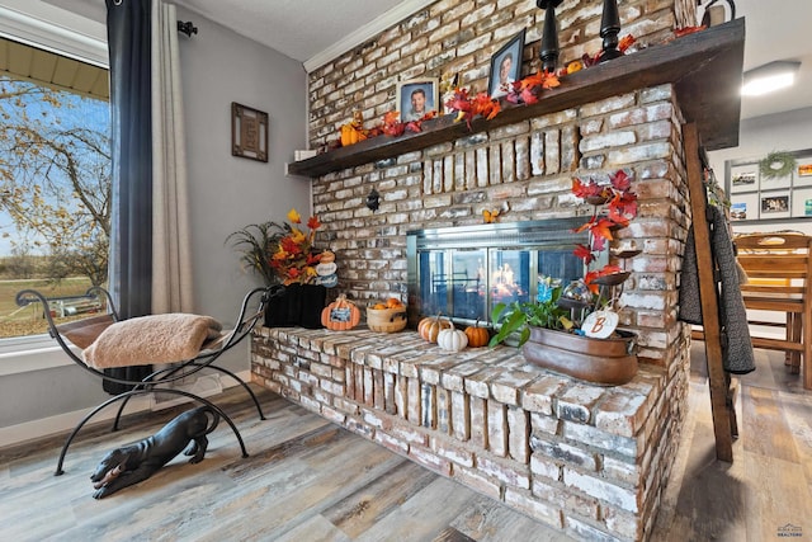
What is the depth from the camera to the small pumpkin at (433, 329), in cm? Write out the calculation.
Edge pixels: (417, 326), (453, 326)
Actual size across the view ≈ 19.3 cm
Size in pixels = 453 - 417 = 36 px
Focal length ≈ 360 px
Depth = focal length · actual size / size in pixels = 360 · 19.3 / 36 = 193.0 cm
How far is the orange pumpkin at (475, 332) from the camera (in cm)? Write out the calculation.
Edge pixels: (477, 320), (477, 347)
Actual size across the view ≈ 14.4 cm
Size in pixels = 347 - 320 = 27 px
Depth = focal length · actual size / size in pixels = 360 · 14.4 / 27 = 192.0 cm
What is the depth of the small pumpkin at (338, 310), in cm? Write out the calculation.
Edge pixels: (321, 314), (360, 313)
Actual size across the view ≈ 25.4 cm
Size in pixels = √((360 - 321)² + (314 - 313)²) = 39 px
Depth = focal length · actual size / size in pixels = 360 · 25.4 / 39 = 234.5 cm
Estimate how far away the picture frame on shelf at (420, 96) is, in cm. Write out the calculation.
Edge pixels: (417, 78), (417, 120)
Actual size across the view ≈ 26.4 cm
Size in pixels = 120 - 78 = 42 px
Depth = focal length · actual size / size in pixels = 360 · 26.4 / 42 = 226.3 cm
